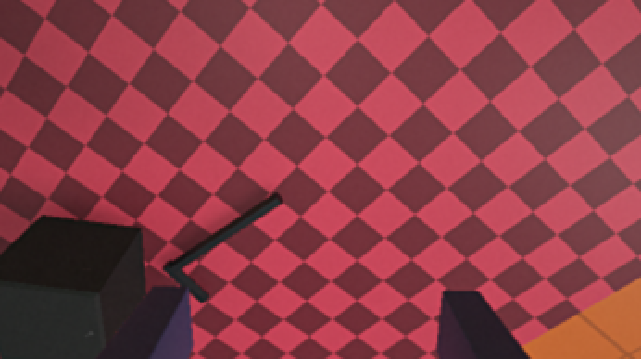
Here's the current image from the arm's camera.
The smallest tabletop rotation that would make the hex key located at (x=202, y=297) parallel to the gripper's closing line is 37 deg.
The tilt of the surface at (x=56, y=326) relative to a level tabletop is 0 deg.
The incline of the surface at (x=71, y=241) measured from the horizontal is 90 deg.
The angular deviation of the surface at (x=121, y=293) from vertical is 0 deg.
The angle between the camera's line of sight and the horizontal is 62 deg.
